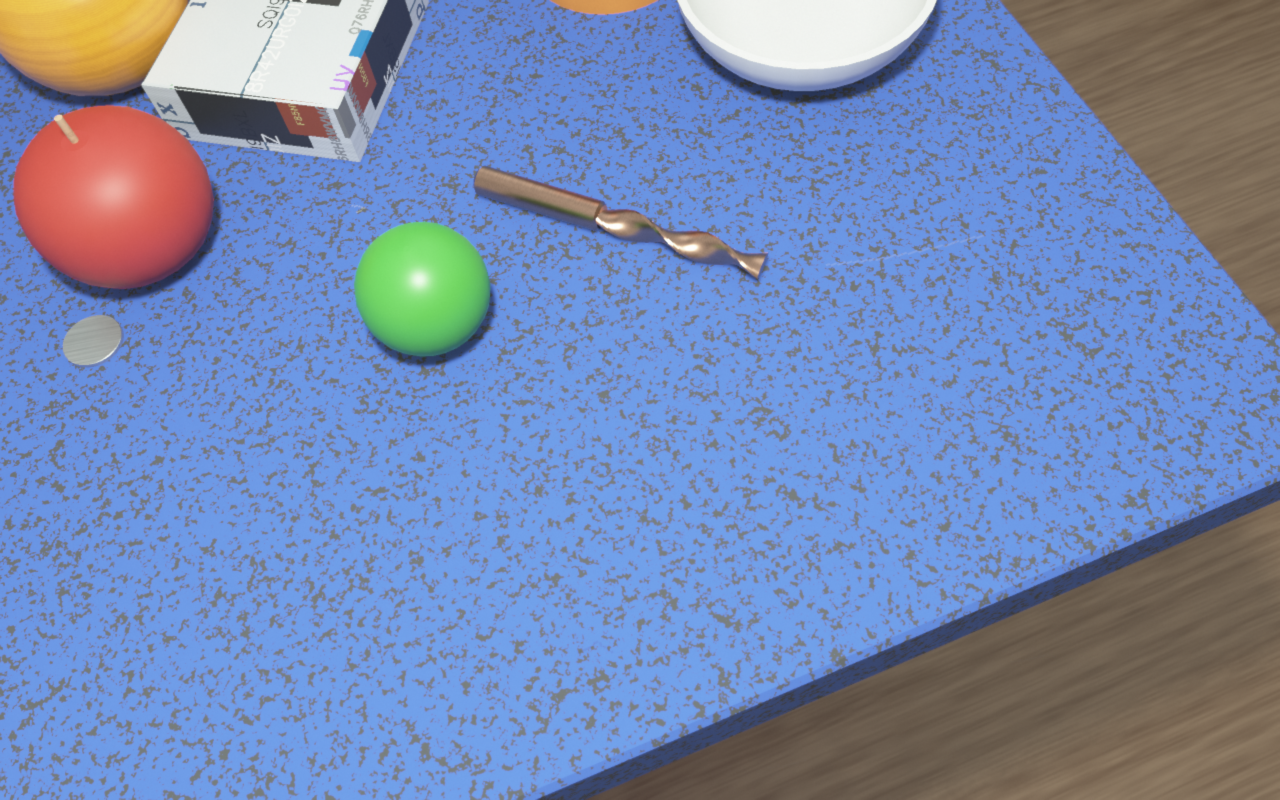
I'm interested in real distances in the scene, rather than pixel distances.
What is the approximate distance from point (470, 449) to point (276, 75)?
0.158m

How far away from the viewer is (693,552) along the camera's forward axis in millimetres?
334

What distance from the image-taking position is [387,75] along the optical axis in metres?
0.428

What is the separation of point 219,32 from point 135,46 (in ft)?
0.098

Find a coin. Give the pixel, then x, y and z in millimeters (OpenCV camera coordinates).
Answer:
(93, 341), at (-186, -20, 383)

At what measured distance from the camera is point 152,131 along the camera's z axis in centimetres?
36.5

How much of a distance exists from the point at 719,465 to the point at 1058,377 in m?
0.111

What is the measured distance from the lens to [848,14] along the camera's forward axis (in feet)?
1.419

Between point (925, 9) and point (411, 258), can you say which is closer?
point (411, 258)

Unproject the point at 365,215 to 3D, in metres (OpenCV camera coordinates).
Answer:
(-0.099, -0.066, 0.405)

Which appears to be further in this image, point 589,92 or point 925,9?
point 589,92

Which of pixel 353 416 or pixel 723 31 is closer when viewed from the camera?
pixel 353 416

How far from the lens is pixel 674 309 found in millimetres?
376

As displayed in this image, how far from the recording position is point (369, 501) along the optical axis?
0.349m

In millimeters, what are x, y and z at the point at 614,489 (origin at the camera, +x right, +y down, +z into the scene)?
(-8, 27, 345)

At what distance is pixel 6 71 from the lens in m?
0.453

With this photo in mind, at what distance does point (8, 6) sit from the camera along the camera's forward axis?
38.9 cm

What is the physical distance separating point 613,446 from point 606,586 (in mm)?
46
